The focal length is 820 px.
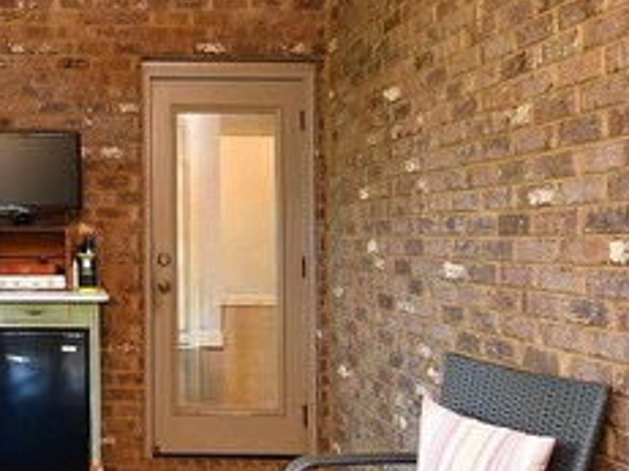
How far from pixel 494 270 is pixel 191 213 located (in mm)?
2015

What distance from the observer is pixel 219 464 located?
4.41 metres

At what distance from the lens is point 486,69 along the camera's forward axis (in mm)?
2782

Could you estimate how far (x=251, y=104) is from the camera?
4.43 metres

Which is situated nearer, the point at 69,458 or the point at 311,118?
the point at 69,458

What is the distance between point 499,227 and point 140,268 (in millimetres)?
2139

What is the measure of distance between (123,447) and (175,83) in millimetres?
1959

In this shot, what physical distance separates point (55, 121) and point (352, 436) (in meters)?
2.15

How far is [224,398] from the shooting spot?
4.44 meters

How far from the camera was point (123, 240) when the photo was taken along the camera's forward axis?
13.9ft

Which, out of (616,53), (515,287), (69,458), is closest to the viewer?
(616,53)

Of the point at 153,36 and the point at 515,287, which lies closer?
the point at 515,287

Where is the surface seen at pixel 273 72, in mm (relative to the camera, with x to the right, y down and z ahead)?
(-236, -879, 4447)

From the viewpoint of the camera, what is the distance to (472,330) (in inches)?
114

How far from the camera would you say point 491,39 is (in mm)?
2737

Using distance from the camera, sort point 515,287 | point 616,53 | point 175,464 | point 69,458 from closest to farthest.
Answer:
point 616,53 < point 515,287 < point 69,458 < point 175,464

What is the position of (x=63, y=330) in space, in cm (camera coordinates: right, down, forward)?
(-115, 44, 366)

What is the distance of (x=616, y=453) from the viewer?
220 cm

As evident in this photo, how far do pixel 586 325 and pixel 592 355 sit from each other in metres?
0.07

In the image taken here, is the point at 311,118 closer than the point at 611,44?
No

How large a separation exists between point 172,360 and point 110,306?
0.45 metres

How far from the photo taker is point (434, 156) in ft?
10.4

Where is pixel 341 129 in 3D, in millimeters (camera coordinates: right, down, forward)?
(108, -536, 4244)
